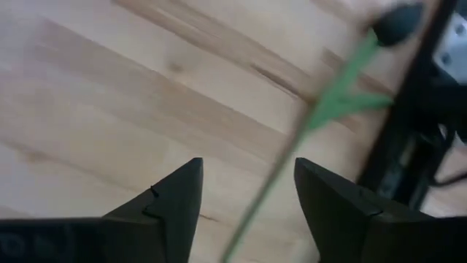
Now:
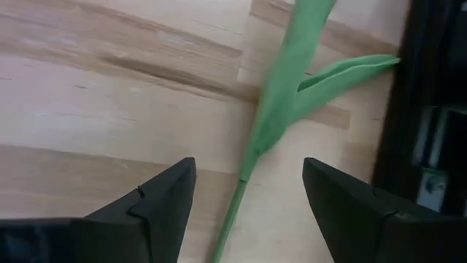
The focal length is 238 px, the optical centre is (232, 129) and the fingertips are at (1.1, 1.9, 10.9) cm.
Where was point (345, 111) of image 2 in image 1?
[357, 122]
